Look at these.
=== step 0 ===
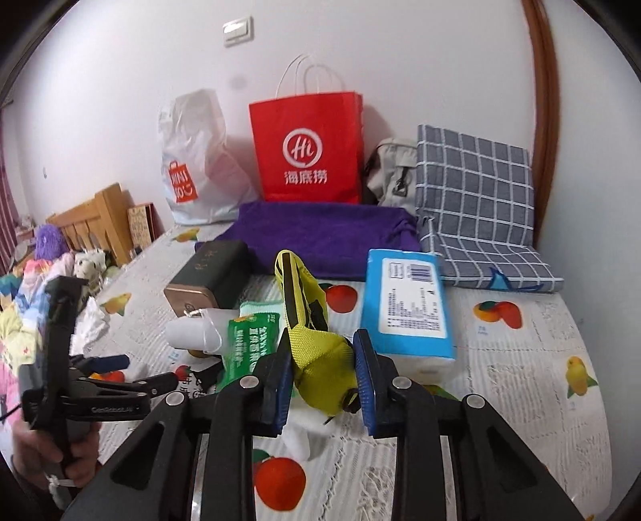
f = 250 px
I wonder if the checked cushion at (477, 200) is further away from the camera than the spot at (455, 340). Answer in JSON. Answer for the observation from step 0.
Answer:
{"estimate": true}
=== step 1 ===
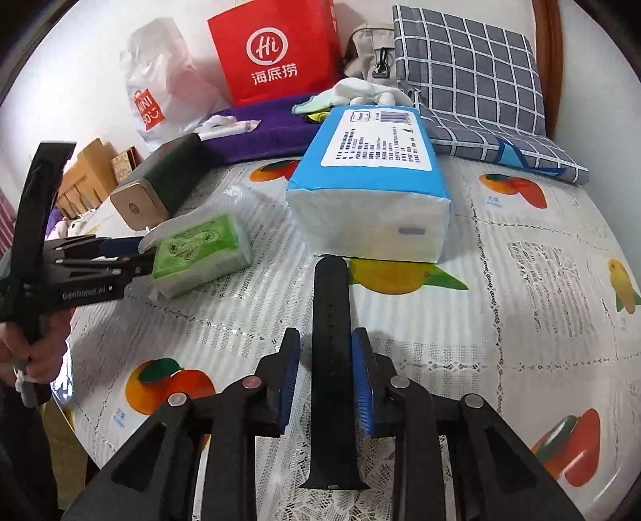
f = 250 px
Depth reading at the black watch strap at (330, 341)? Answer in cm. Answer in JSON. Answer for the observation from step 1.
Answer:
{"estimate_cm": 12.0}
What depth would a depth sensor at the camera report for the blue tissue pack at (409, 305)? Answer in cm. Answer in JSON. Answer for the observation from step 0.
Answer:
{"estimate_cm": 23.1}
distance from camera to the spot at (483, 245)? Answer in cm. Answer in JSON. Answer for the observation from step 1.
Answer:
{"estimate_cm": 15.1}
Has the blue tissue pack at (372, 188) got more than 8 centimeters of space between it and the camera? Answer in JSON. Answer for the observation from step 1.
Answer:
{"estimate": true}
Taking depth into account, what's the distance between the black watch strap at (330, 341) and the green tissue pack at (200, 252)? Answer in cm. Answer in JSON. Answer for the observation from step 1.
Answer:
{"estimate_cm": 10.4}
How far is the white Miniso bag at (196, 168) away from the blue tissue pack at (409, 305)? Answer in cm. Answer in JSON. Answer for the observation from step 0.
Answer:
{"estimate_cm": 48.3}
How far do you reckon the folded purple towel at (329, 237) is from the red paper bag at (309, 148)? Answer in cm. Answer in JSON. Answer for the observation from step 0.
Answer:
{"estimate_cm": 19.3}
